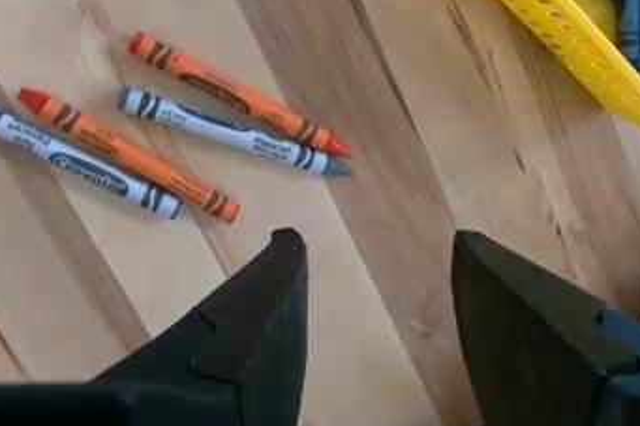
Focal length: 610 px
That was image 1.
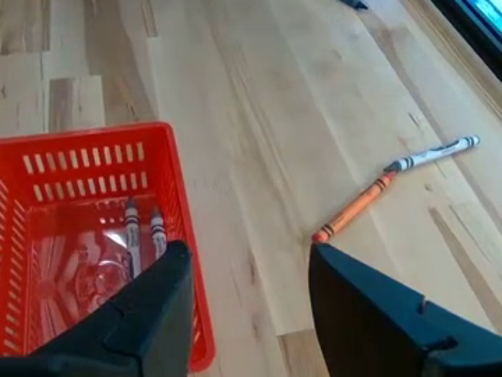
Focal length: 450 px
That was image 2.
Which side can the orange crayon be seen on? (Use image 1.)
left

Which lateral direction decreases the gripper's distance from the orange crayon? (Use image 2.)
right

